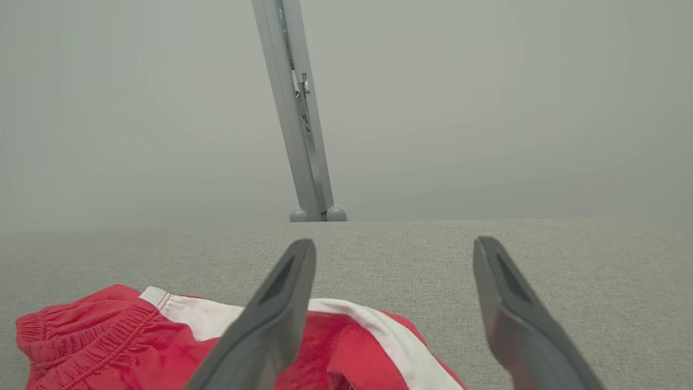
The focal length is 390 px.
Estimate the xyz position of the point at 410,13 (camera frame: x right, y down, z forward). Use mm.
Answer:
(101, -282, 617)

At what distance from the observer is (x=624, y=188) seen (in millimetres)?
649

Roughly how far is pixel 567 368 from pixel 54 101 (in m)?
0.992

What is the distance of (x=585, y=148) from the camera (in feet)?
2.094

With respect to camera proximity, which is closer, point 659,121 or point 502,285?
point 502,285

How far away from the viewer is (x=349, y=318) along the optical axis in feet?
0.712

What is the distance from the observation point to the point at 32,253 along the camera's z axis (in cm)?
52.7

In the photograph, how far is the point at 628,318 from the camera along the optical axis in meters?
0.281

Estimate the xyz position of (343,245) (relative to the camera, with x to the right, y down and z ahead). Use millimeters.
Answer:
(-4, 56, 434)

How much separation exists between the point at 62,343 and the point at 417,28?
58.8cm

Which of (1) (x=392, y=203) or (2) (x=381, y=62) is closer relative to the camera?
(2) (x=381, y=62)

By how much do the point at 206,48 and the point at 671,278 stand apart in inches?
28.88

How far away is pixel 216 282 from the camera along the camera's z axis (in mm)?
393

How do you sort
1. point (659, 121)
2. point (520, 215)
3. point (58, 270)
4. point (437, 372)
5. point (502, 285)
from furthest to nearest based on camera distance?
point (520, 215) → point (659, 121) → point (58, 270) → point (437, 372) → point (502, 285)

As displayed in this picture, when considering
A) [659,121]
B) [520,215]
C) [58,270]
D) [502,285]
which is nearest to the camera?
[502,285]

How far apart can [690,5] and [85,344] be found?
800mm

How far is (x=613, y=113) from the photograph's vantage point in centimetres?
60.3

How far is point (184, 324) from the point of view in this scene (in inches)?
10.92

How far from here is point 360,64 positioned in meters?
0.671

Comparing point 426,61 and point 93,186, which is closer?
point 426,61

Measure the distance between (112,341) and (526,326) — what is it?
27.0cm

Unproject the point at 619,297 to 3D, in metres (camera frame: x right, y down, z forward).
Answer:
(0.230, 0.086, 0.303)

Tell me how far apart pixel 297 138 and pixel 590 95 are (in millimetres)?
510
